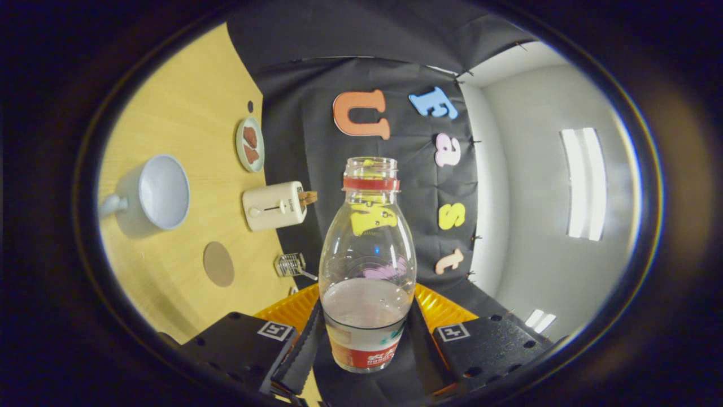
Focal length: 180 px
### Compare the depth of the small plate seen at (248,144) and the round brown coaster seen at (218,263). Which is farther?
the small plate

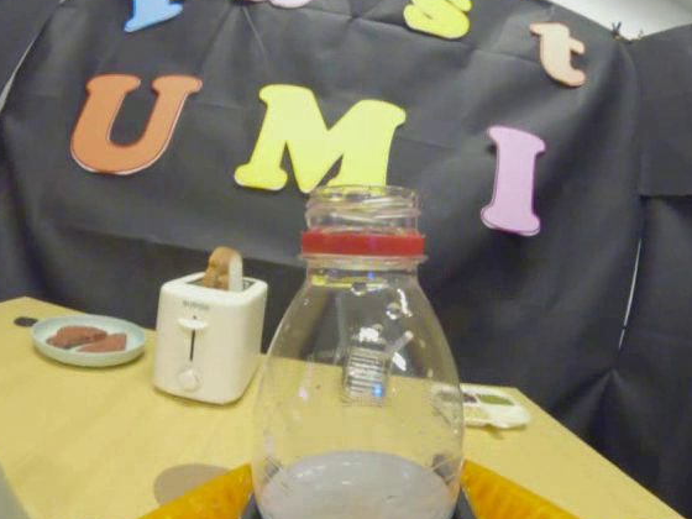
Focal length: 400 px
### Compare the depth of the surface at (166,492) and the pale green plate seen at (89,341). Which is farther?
the pale green plate seen at (89,341)

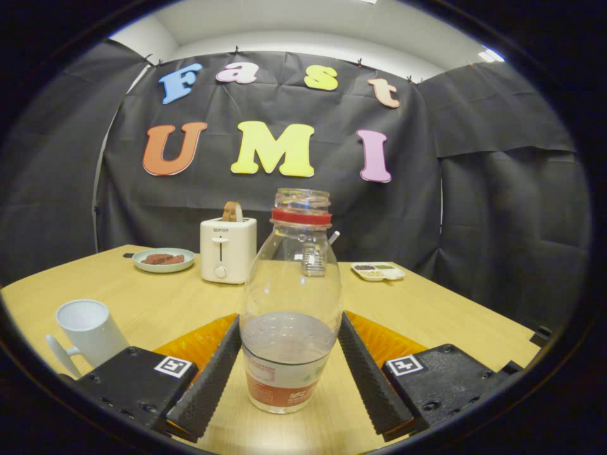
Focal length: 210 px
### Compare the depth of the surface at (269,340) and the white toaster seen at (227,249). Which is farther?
the white toaster seen at (227,249)

